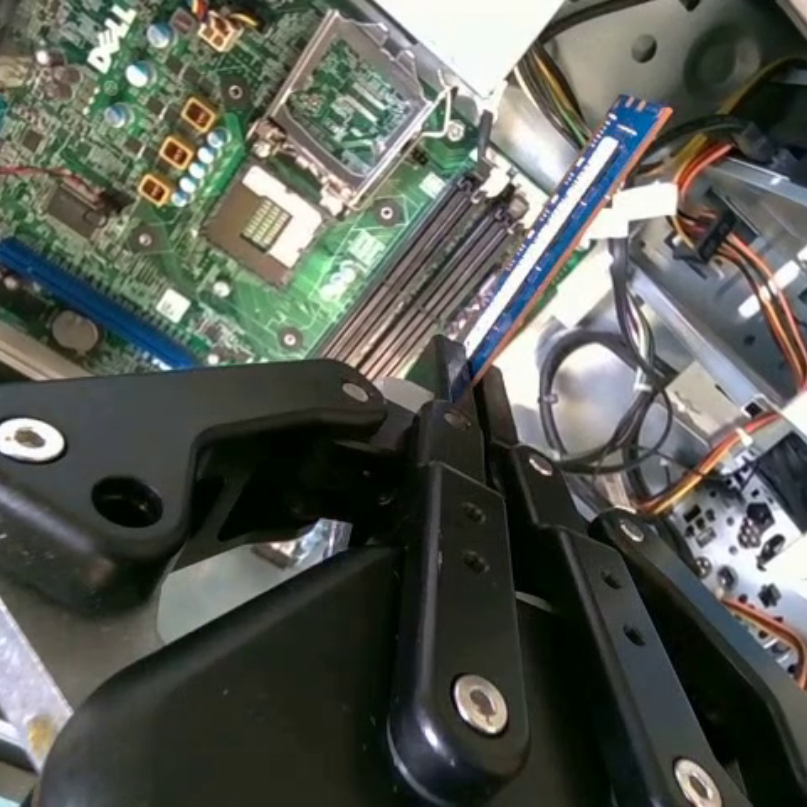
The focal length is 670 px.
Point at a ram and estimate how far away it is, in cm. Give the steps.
Position in the image: (565, 212)
Edges: (469, 364), (646, 102)
Size in pixels = sqrt((646 - 469)^2 + (364 - 102)^2) = 316 px
True size ≈ 6.6 cm
Depth = focal length * true size / size in pixels = 670 * 6.6 / 316 = 14.0 cm
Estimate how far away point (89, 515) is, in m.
0.064
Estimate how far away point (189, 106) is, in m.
0.260
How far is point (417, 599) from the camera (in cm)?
7.3
